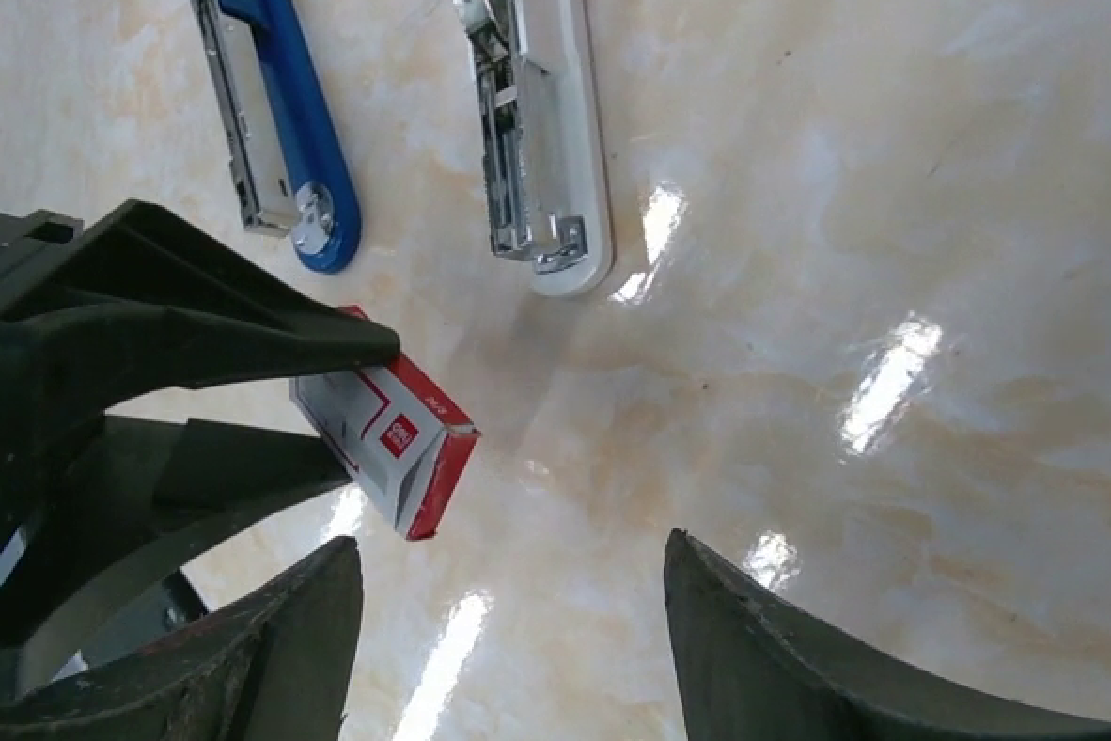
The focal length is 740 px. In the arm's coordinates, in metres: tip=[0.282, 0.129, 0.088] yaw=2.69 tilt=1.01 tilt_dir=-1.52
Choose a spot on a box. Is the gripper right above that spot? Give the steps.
Box: at (403, 437)
Where the gripper would land: (682, 514)
Gap right in the picture ≈ -0.058 m
Gap up in the picture ≈ 0.022 m
Picture right, in the arm's axes = (cos(yaw), sin(yaw)) = (cos(2.69), sin(2.69)) = (-0.900, 0.436)
Picture up, in the arm's axes = (-sin(yaw), cos(yaw)) = (-0.436, -0.900)
Move = gap right * picture right + gap up * picture up = -0.058 * (-0.900, 0.436) + 0.022 * (-0.436, -0.900) = (0.043, -0.045) m
New position = tip + move = (0.282, 0.129) + (0.043, -0.045) = (0.325, 0.084) m
Distance to move = sqrt(0.043^2 + (-0.045)^2) = 0.062 m
Lined up (within 0.02 m)? 0.062 >= 0.02, so no
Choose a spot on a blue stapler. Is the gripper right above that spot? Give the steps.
Blue stapler: at (290, 172)
Where the gripper would land: (682, 514)
Gap right in the picture ≈ -0.167 m
Gap up in the picture ≈ 0.126 m
Picture right, in the arm's axes = (cos(yaw), sin(yaw)) = (cos(2.69), sin(2.69)) = (-0.900, 0.436)
Picture up, in the arm's axes = (-sin(yaw), cos(yaw)) = (-0.436, -0.900)
Move = gap right * picture right + gap up * picture up = -0.167 * (-0.900, 0.436) + 0.126 * (-0.436, -0.900) = (0.095, -0.186) m
New position = tip + move = (0.282, 0.129) + (0.095, -0.186) = (0.377, -0.057) m
Distance to move = sqrt(0.095^2 + (-0.186)^2) = 0.209 m
Lined up (within 0.02 m)? 0.209 >= 0.02, so no
